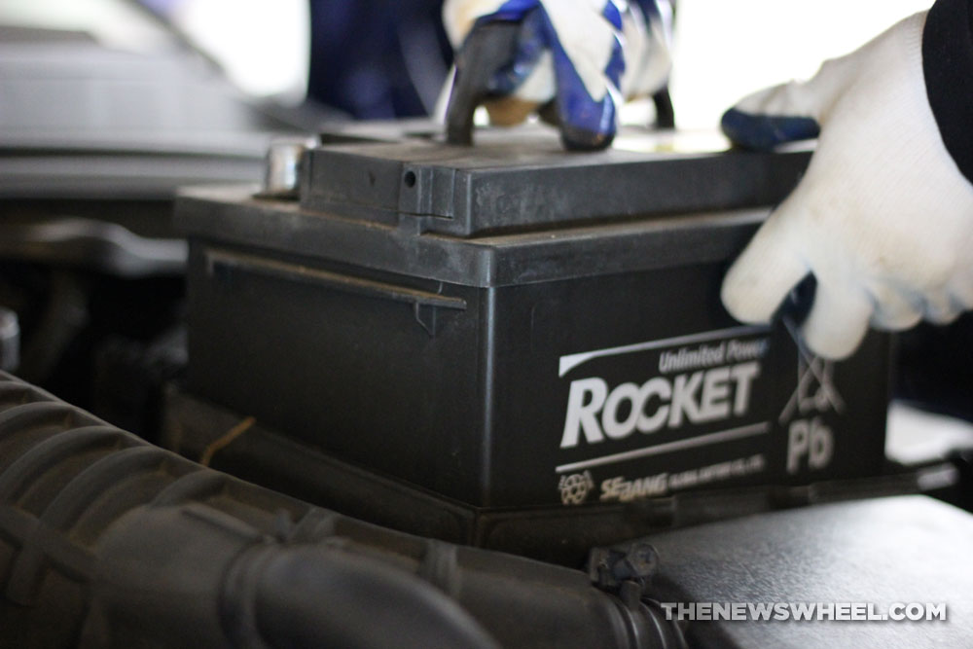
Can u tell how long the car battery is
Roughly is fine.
approximately 11 inches
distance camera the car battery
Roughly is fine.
approximately 24 inches
